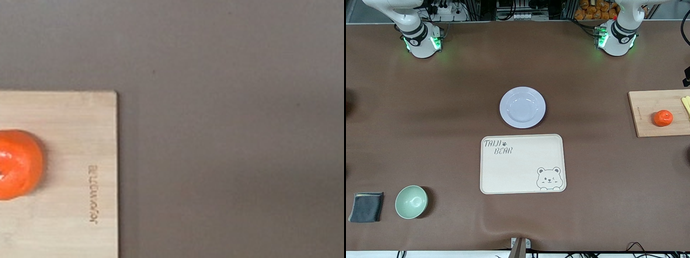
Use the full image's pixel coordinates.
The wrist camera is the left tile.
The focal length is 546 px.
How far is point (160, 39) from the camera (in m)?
0.607
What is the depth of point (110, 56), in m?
0.611
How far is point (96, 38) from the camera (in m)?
0.608
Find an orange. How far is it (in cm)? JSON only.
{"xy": [7, 164], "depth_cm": 56.1}
